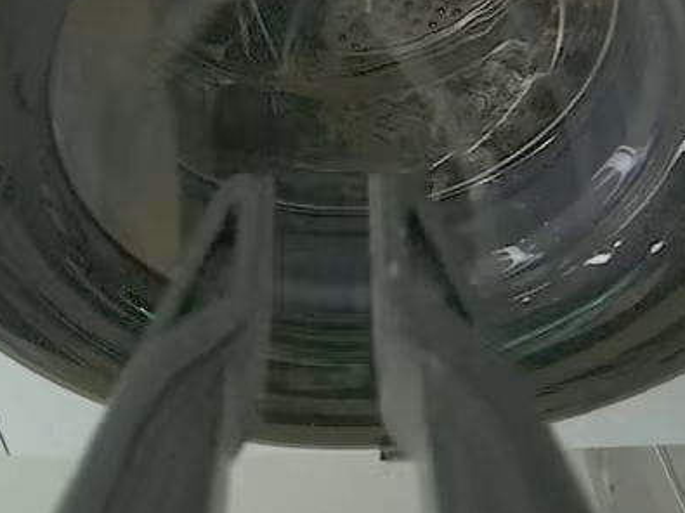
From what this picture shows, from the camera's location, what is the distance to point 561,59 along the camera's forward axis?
449mm

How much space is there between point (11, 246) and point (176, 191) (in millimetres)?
95

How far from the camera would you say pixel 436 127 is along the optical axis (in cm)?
48.7

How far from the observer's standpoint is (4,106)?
0.380 metres

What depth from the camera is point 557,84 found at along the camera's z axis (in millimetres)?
460

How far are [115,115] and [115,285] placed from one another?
0.104 m

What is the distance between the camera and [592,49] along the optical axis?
0.433 meters

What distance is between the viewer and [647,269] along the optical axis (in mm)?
491

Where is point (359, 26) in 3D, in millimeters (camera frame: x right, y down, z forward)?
(9, -119, 435)

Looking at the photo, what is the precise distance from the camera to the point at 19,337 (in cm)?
48.3

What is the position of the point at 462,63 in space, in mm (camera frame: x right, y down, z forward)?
(64, -105, 458)

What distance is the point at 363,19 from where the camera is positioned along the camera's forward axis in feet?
1.420

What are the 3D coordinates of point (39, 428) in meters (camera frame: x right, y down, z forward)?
(-0.213, 0.119, 0.610)

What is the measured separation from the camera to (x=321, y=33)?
435 mm
